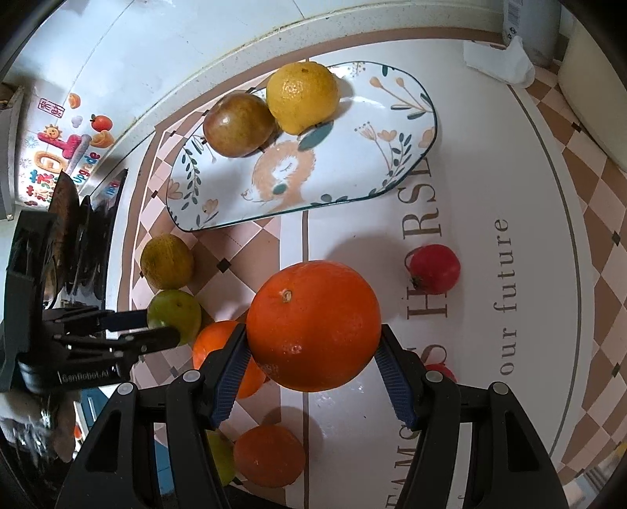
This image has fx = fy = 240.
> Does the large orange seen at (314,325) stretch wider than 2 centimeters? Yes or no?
yes
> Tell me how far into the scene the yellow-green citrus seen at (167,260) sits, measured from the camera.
Close to 19.1 centimeters.
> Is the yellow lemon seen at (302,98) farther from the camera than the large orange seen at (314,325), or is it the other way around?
That's the yellow lemon.
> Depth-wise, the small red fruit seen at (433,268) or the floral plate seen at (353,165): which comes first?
The small red fruit is nearer.
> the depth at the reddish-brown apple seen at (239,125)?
Estimated at 17.1 centimeters.
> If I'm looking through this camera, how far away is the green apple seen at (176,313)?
Roughly 18.4 centimeters from the viewpoint.
